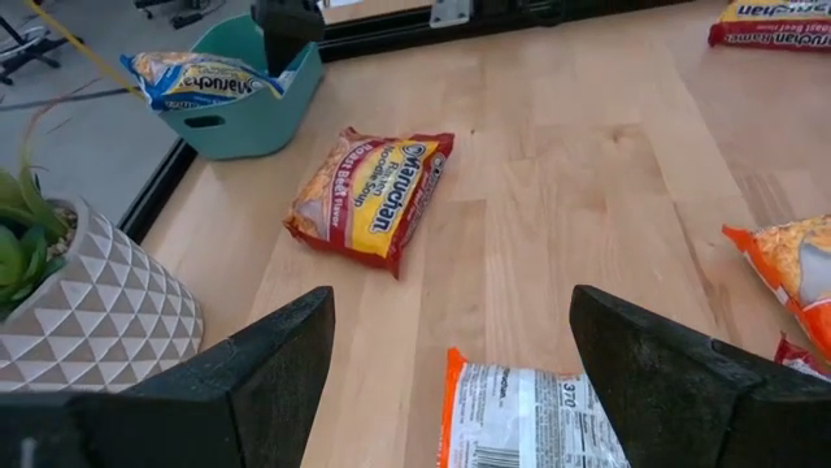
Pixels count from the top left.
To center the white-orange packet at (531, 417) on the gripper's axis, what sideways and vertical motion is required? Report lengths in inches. Right: 1.8 in / down: 4.0 in
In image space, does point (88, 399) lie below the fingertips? Yes
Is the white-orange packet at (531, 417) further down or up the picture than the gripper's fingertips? Down
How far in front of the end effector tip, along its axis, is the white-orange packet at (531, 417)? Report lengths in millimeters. About 72 mm
